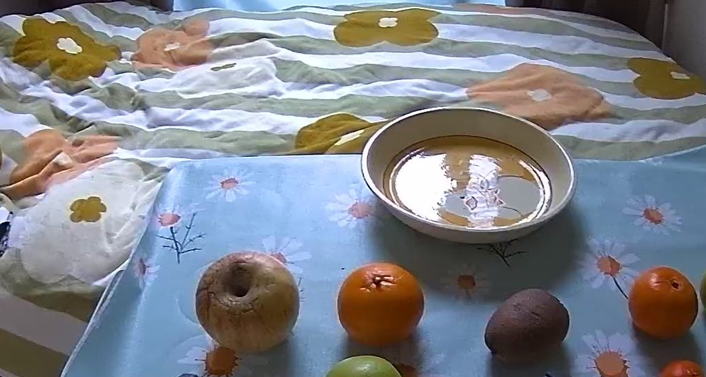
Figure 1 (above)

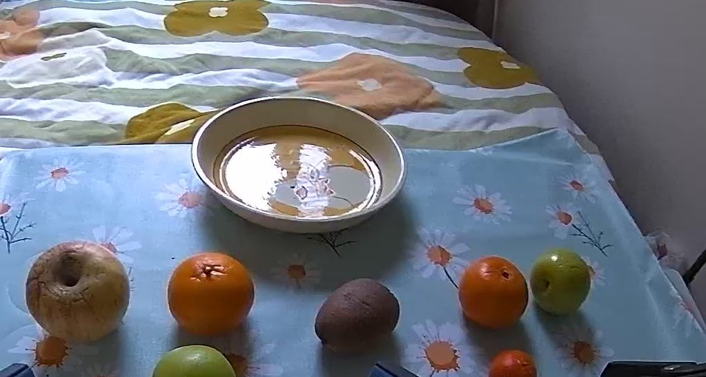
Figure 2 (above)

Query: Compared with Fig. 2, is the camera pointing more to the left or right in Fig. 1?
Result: left
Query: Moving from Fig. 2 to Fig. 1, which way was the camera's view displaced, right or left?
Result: left
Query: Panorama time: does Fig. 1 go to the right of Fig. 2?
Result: no
